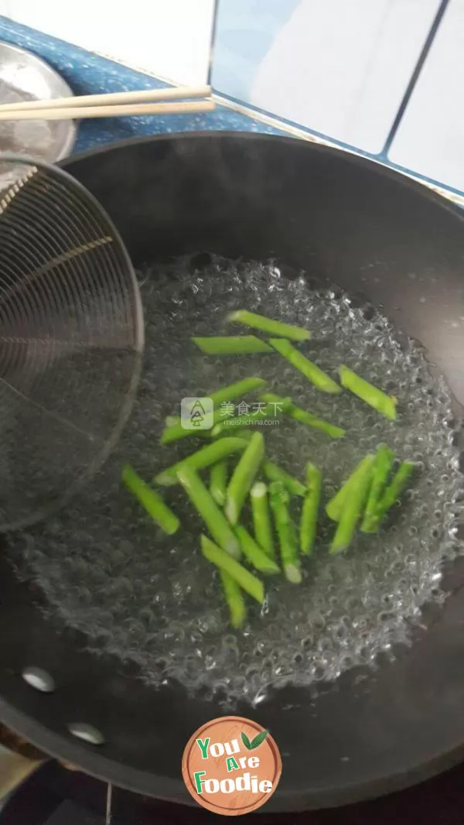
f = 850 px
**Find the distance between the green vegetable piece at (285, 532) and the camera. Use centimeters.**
43.1 cm

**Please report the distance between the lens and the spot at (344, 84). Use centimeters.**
43.7 cm

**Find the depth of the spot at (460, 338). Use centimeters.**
47.0 cm

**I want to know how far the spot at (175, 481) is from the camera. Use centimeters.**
44.5 cm

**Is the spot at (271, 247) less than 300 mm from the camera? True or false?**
False

